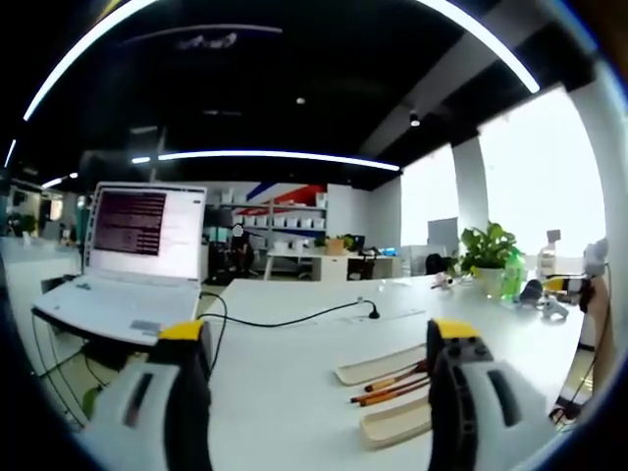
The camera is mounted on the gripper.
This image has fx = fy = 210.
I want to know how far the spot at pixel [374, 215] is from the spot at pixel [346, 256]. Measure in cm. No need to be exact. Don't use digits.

two hundred seventy-six centimetres

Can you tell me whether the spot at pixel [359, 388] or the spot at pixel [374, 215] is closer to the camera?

the spot at pixel [359, 388]

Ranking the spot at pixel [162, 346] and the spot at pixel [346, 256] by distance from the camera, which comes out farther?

the spot at pixel [346, 256]

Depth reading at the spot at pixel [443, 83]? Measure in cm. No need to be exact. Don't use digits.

one hundred fifty-six centimetres

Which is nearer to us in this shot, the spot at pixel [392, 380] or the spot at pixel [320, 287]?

the spot at pixel [392, 380]

